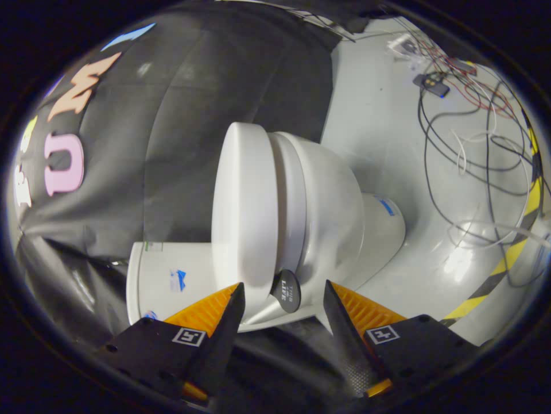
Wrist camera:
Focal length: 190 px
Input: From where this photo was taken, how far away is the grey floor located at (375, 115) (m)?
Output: 0.351 m.
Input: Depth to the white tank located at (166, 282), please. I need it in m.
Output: 0.389 m.
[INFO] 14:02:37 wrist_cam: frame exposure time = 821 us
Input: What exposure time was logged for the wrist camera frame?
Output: 821 us
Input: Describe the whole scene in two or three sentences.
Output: A white toilet stands in front of a black sheet decorated with colourful cutout letters, seen through a wide fisheye lens. Two black and orange gripper fingers with square markers reach in from the bottom. On the right, tangled cables lie on a pale grey floor near yellow and black striped tape.
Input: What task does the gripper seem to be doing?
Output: Reaching towards a toilet, perhaps its lid or seat
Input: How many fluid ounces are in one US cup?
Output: 8 fluid ounces
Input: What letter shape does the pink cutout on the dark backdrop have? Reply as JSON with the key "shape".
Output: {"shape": "U"}
